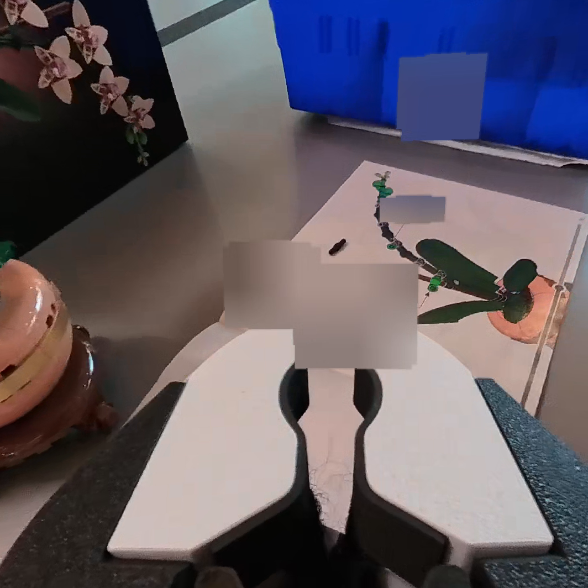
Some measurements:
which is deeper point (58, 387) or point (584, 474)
point (58, 387)
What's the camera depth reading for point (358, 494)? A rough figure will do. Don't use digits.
seven centimetres
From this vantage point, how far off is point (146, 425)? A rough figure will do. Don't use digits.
nine centimetres
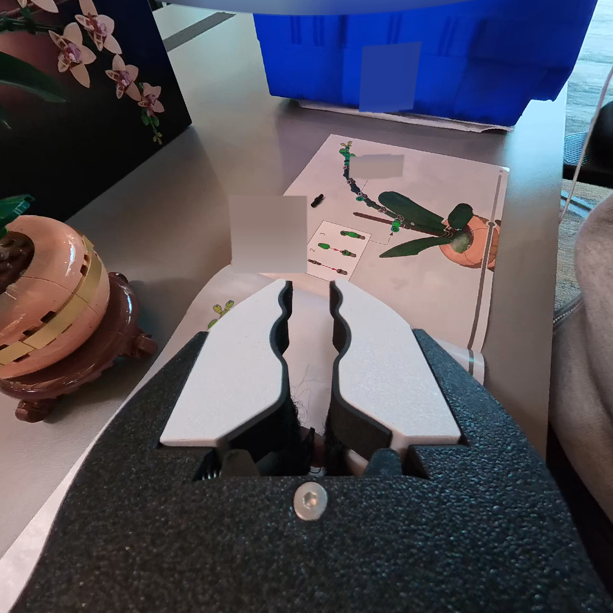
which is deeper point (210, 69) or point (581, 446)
point (210, 69)
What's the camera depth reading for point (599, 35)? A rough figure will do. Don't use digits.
two hundred eight centimetres
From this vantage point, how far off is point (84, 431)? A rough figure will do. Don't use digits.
sixteen centimetres
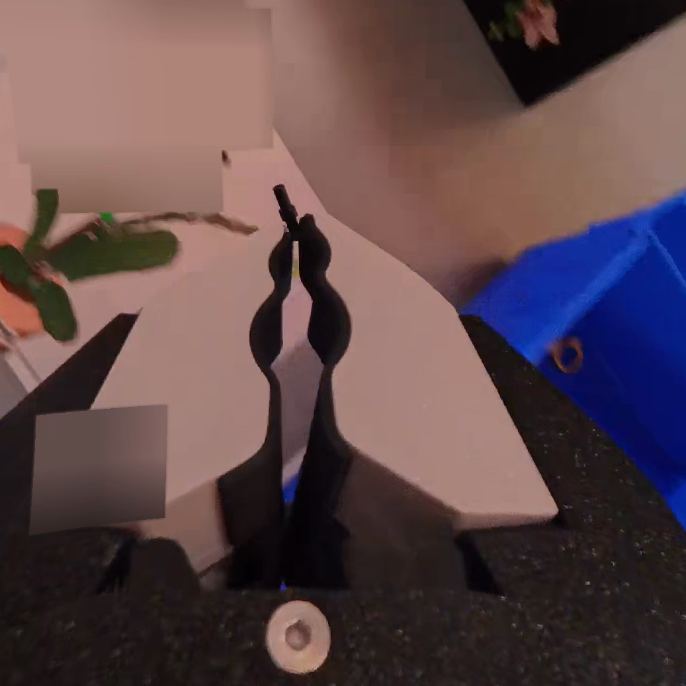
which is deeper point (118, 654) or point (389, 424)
point (389, 424)
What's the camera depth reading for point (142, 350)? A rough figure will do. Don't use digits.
nine centimetres
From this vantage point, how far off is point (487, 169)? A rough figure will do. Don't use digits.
thirty-three centimetres
